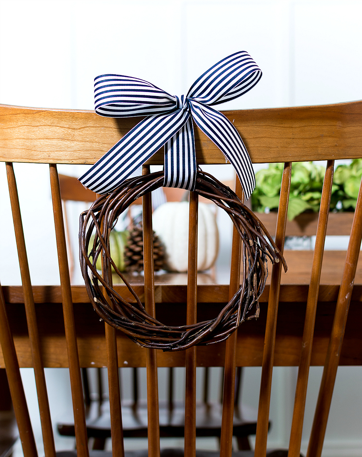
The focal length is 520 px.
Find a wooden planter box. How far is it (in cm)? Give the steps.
Location: (309, 224)
Opposite edges: (261, 222), (351, 224)
Span in pixels = sqrt((351 - 261)^2 + (224 - 222)^2) = 90 px
Real span ≈ 20.3 cm
Distance = focal length * real span / span in pixels = 520 * 20.3 / 90 = 117.3 cm
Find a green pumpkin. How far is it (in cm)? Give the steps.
Location: (114, 249)
Opposite edges: (112, 271), (119, 231)
Span in pixels = sqrt((119 - 112)^2 + (271 - 231)^2) = 41 px
Real span ≈ 7.9 cm
Distance = focal length * real span / span in pixels = 520 * 7.9 / 41 = 100.2 cm
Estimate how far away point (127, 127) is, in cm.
67.3
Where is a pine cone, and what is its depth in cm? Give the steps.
Location: (138, 251)
Opposite edges: (127, 237), (159, 269)
Span in pixels = sqrt((159 - 127)^2 + (269 - 237)^2) = 45 px
Real span ≈ 8.8 cm
Distance = focal length * real span / span in pixels = 520 * 8.8 / 45 = 101.7 cm
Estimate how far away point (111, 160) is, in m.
0.663
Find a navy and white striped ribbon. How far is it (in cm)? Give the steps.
Location: (172, 124)
Opposite edges: (79, 178), (260, 77)
Span in pixels = sqrt((260 - 79)^2 + (178 - 77)^2) = 207 px
Real span ≈ 26.6 cm
Distance = focal length * real span / span in pixels = 520 * 26.6 / 207 = 66.8 cm
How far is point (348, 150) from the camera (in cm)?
68.9
